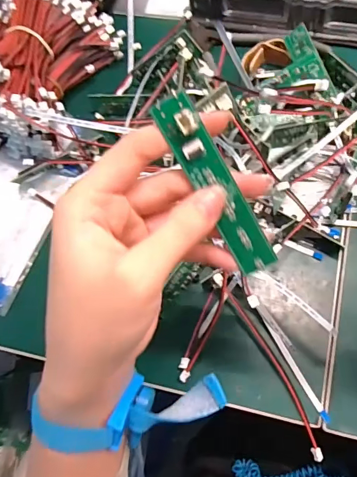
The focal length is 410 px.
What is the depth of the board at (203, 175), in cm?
17.4
